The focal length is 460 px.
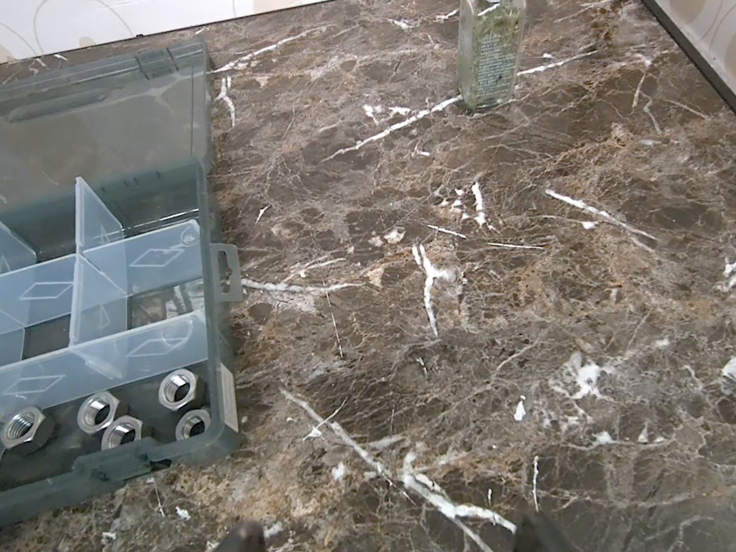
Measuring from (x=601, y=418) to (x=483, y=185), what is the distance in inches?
7.13

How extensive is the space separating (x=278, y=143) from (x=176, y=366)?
20.1 cm

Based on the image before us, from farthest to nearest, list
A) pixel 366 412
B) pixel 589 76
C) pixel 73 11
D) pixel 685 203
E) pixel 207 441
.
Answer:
pixel 73 11, pixel 589 76, pixel 685 203, pixel 366 412, pixel 207 441

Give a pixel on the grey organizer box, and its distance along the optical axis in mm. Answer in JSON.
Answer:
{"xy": [223, 327], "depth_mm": 289}

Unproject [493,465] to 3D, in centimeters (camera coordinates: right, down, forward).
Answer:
(7.3, 10.2, 26.0)

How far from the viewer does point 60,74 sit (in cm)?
47.7

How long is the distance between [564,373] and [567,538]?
0.087m

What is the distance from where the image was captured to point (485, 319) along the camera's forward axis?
304 mm

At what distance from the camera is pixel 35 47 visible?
0.552 m

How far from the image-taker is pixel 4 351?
0.312 m

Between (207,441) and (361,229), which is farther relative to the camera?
(361,229)

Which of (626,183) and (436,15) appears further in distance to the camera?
(436,15)

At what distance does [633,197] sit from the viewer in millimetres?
338

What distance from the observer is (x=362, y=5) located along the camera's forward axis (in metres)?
0.504

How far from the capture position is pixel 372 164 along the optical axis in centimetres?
38.6

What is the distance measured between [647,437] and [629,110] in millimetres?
261

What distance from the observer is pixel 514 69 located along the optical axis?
37.5 centimetres

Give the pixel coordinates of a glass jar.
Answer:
(492, 36)

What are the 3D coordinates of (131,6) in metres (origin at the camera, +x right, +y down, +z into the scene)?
(-0.263, -0.283, 0.534)
